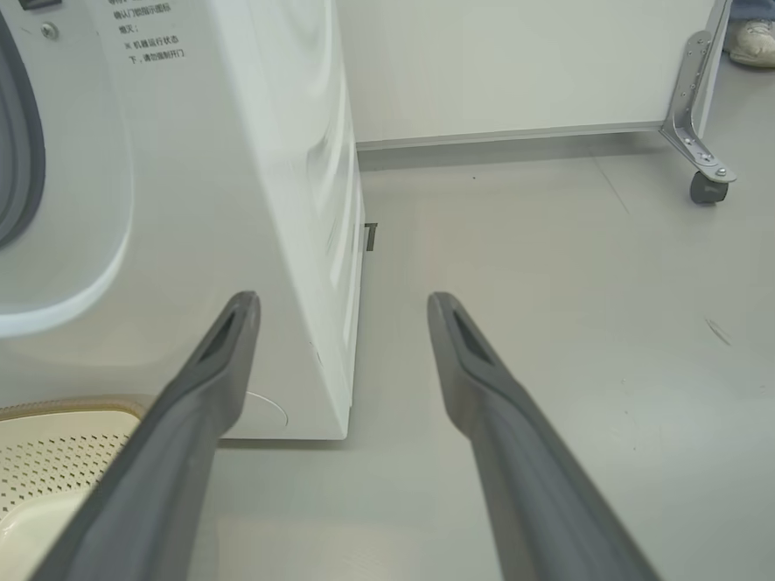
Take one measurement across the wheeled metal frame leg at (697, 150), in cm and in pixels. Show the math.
True size ≈ 24.2 cm
Edge pixels: (683, 56), (706, 203)
Size in pixels = √((706 - 683)² + (203 - 56)²) = 149 px
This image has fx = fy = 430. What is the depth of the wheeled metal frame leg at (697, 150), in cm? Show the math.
Distance from the camera = focal length × true size / size in pixels = 430 × 24.2 / 149 = 69.8 cm
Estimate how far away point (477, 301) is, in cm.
62.6
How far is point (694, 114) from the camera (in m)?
0.739
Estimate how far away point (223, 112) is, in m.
0.228
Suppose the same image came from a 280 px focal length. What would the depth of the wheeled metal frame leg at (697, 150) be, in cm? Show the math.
Distance from the camera = focal length × true size / size in pixels = 280 × 24.2 / 149 = 45.5 cm
